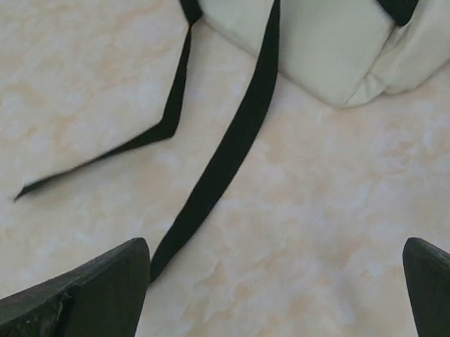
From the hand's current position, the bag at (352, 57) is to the right.
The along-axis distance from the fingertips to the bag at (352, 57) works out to 196 mm.
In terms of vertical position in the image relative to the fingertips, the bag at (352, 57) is further up.
